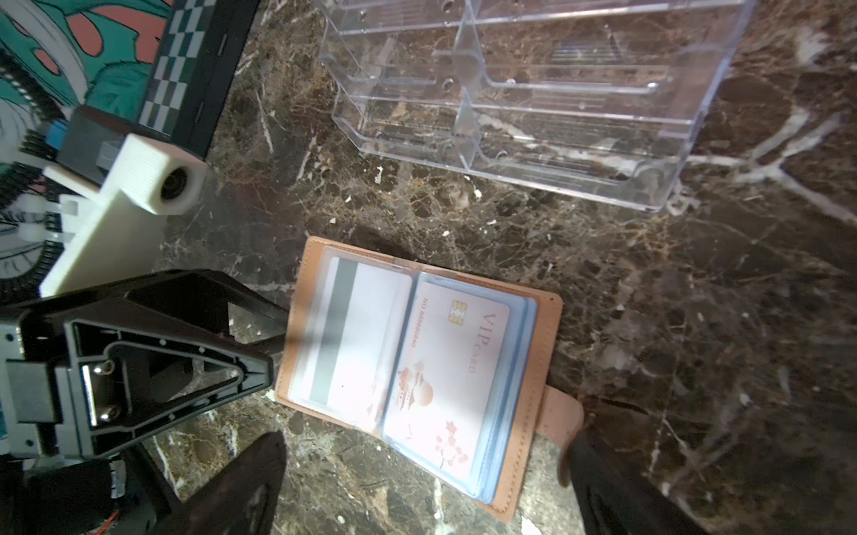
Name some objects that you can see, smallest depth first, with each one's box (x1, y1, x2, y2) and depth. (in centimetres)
brown card holder wallet: [275, 237, 584, 522]; 14.4 cm
clear acrylic organizer: [320, 0, 753, 210]; 15.2 cm
white VIP card: [383, 282, 510, 482]; 16.4 cm

